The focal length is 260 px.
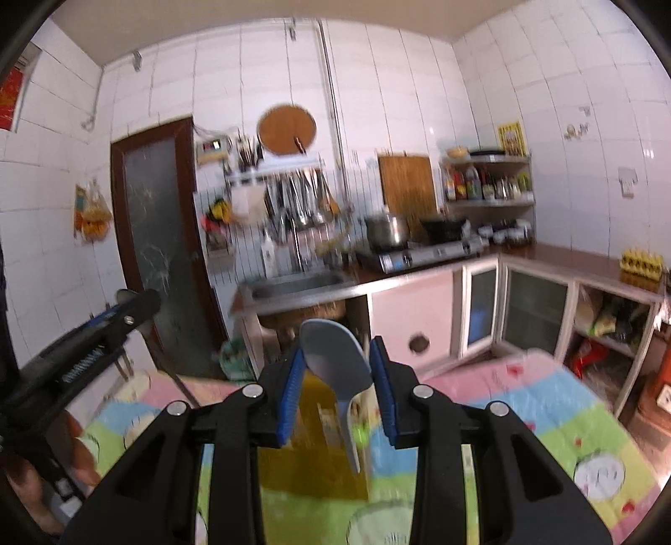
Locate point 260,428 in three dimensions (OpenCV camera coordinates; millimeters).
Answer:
(-23, 46, 65)

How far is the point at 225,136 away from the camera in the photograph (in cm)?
130.3

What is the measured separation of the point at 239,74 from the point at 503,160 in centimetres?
192.5

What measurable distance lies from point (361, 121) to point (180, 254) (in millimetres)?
1489

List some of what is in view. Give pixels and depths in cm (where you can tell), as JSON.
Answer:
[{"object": "colourful cartoon cloth", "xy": [566, 419]}, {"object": "yellow-green box", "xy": [310, 445]}, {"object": "grey-blue plastic spoon", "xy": [334, 356], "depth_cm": 10.6}]

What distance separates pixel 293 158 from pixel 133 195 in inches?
43.31

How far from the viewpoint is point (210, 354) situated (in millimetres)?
1600

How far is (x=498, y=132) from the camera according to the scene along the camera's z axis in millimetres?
1590

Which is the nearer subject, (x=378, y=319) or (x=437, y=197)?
(x=378, y=319)

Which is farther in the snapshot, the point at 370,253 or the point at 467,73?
the point at 467,73

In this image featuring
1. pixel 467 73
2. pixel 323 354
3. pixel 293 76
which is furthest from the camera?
pixel 467 73

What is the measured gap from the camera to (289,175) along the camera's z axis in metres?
1.447

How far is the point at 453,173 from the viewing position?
175.3cm

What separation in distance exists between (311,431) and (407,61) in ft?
7.843

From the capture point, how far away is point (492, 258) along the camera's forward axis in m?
1.354

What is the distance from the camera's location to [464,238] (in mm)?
1441

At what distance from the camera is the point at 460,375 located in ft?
1.454

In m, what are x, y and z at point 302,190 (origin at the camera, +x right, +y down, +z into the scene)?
(-0.202, -0.513, 1.494)
